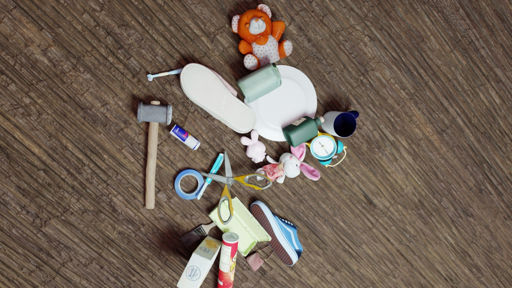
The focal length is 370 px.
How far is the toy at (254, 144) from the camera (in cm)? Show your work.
Edge pixels: (244, 136), (258, 162)
Actual span parallel to the image plane ≈ 9.3 cm
Span in pixels = √((258 − 244)² + (162 − 136)²) = 30 px
Distance = focal length × actual span / span in pixels = 370 × 9.3 / 30 = 114.7 cm
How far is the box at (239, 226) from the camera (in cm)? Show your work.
Edge pixels: (216, 206), (252, 248)
Actual span parallel to the image plane ≈ 17.4 cm
Span in pixels = √((252 − 216)² + (248 − 206)²) = 55 px
Distance = focal length × actual span / span in pixels = 370 × 17.4 / 55 = 117.1 cm
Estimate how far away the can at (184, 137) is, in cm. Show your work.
Edge pixels: (172, 128), (198, 147)
Actual span parallel to the image plane ≈ 9.9 cm
Span in pixels = √((198 − 172)² + (147 − 128)²) = 32 px
Distance = focal length × actual span / span in pixels = 370 × 9.9 / 32 = 114.5 cm
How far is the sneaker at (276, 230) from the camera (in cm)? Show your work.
Edge pixels: (254, 201), (299, 258)
Actual span parallel to the image plane ≈ 23.8 cm
Span in pixels = √((299 − 254)² + (258 − 201)²) = 73 px
Distance = focal length × actual span / span in pixels = 370 × 23.8 / 73 = 120.6 cm
